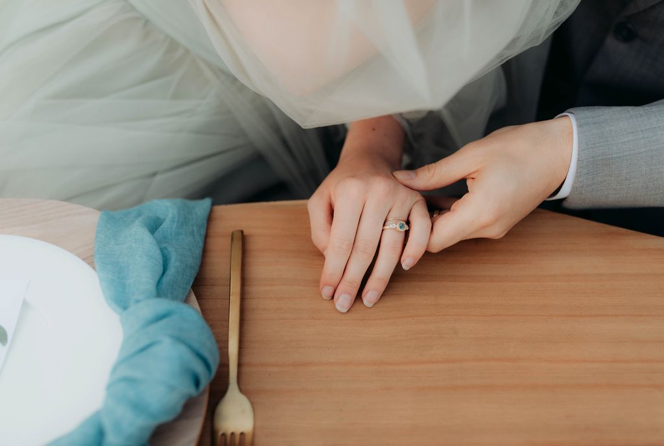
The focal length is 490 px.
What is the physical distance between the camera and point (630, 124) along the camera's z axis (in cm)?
52

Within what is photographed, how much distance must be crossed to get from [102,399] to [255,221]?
0.82ft

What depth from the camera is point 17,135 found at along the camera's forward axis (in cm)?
64

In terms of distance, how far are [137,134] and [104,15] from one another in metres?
0.16

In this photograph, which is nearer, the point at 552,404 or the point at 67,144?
the point at 552,404

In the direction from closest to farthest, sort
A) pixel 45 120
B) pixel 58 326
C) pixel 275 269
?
pixel 58 326 → pixel 275 269 → pixel 45 120

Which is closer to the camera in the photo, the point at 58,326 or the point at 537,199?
the point at 58,326

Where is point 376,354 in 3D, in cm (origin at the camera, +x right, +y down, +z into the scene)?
(4, 11, 43)

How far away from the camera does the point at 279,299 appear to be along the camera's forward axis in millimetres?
474

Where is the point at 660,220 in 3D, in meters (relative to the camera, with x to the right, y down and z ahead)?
(0.49, 0.00, 0.74)

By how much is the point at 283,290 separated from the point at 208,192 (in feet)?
1.31

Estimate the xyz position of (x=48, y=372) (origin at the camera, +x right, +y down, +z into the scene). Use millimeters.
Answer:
(-215, 113, 374)

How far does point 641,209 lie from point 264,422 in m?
0.67

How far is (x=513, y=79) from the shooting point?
0.86 m

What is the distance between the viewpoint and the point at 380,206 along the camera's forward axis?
510 millimetres

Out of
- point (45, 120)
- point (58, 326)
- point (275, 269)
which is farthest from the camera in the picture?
point (45, 120)

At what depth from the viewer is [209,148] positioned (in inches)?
30.6

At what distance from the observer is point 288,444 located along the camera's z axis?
1.24 feet

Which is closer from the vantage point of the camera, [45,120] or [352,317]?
[352,317]

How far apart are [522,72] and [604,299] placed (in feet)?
1.69

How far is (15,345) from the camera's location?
1.29 ft

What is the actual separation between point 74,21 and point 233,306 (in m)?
0.45

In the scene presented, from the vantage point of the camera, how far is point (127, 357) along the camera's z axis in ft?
1.12
